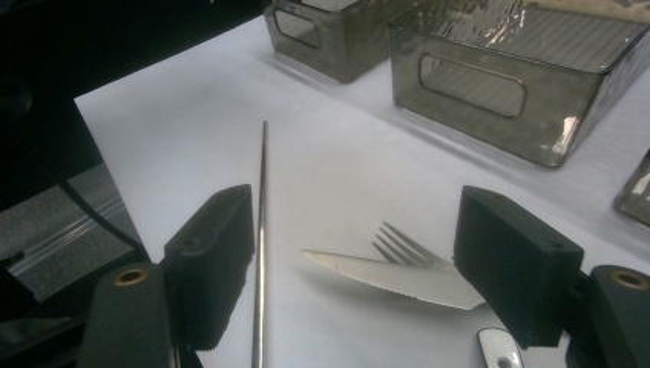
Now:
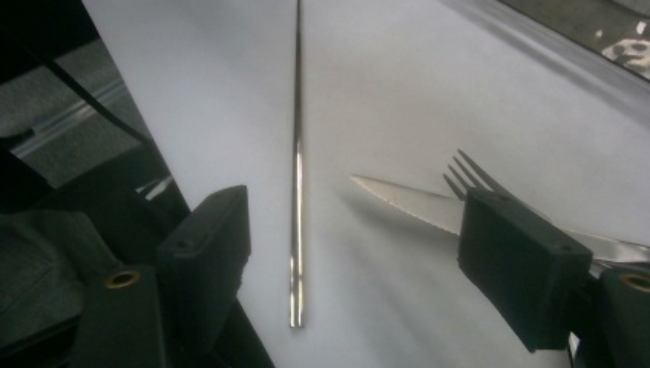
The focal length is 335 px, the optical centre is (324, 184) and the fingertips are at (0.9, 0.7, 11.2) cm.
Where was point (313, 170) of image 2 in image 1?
[275, 252]
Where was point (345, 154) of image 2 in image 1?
[300, 236]
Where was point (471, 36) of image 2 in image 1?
[398, 138]
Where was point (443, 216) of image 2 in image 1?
[377, 276]
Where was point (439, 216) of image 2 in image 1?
[373, 277]
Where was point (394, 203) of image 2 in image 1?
[336, 269]
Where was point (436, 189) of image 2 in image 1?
[372, 257]
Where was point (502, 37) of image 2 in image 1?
[421, 137]
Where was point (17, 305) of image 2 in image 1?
out of view
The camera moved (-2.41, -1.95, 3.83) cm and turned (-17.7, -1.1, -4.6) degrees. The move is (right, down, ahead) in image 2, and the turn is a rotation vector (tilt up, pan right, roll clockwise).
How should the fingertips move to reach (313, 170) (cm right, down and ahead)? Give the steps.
Match in image 1: (275, 252)
Lens distortion: small
With the camera's turn undone = (275, 252) rotated by (17.7, 1.1, 4.6) degrees = (281, 144)
Parallax in x = 281 - 313 = -32 px
Pixels from centre = 281 - 324 = -43 px
Depth = (focal length * move right - pixels from centre * move ahead) / parallax = (335 * (-2.41) - (-43) * 3.83) / (-32) = (-807.35 - (-164.69)) / (-32) = -642.66 / (-32) = 20.1 cm
Right of the camera = (x - centre x) * depth / focal length = (313 - 324) * 20.1 / 335 = -0.7 cm
Down from the camera = (y - centre y) * depth / focal length = (170 - 184) * 20.1 / 335 = -0.8 cm
From the fingertips = (right, down, depth) - fingertips = (-0.7, -0.8, 20.1) - (0.9, 0.7, 11.2) = (-1.6, -1.5, 8.9) cm
Would closing now pinch that exact spot? no
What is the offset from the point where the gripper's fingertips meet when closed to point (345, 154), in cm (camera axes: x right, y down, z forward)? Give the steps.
Match in image 1: (300, 236)
Lens distortion: small
With the camera's turn undone = (300, 236) rotated by (17.7, 1.1, 4.6) degrees = (307, 130)
Parallax in x = 307 - 345 = -38 px
Pixels from centre = 307 - 324 = -17 px
Depth = (focal length * move right - pixels from centre * move ahead) / parallax = (335 * (-2.41) - (-17) * 3.83) / (-38) = (-807.35 - (-65.11)) / (-38) = -742.24 / (-38) = 19.5 cm
Right of the camera = (x - centre x) * depth / focal length = (345 - 324) * 19.5 / 335 = 1.2 cm
Down from the camera = (y - centre y) * depth / focal length = (154 - 184) * 19.5 / 335 = -1.7 cm
From the fingertips = (right, down, depth) - fingertips = (1.2, -1.7, 19.5) - (0.9, 0.7, 11.2) = (0.3, -2.4, 8.3) cm
Would closing now pinch that exact spot? no
